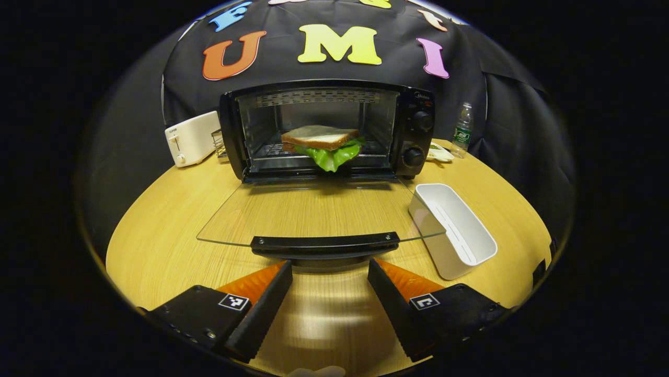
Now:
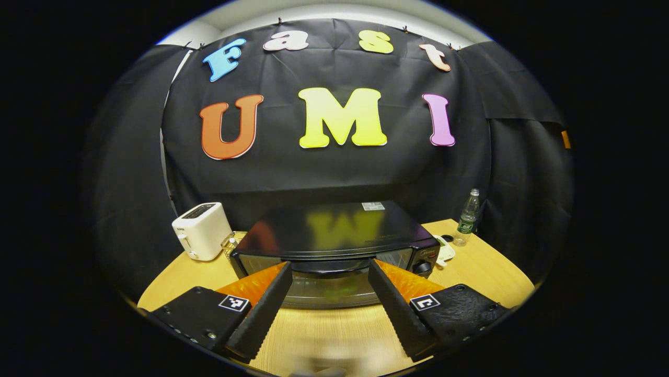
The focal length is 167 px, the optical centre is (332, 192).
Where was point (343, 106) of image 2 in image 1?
[340, 36]
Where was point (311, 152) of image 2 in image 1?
[308, 66]
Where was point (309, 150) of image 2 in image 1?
[306, 64]
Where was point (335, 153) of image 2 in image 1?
[331, 67]
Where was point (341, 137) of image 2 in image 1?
[337, 55]
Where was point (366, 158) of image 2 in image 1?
[360, 72]
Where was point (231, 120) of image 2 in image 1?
[234, 50]
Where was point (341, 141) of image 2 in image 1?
[337, 58]
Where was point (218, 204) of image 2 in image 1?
[213, 112]
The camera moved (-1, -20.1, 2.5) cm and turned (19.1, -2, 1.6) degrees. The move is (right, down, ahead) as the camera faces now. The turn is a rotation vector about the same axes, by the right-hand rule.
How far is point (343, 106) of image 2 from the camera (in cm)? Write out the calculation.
Match in image 1: (340, 36)
Lens distortion: too large to triangulate
Depth by eye ≈ 58.5 cm
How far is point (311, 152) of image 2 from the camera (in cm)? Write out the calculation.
Match in image 1: (308, 66)
Lens distortion: too large to triangulate
Depth by eye ≈ 59.3 cm
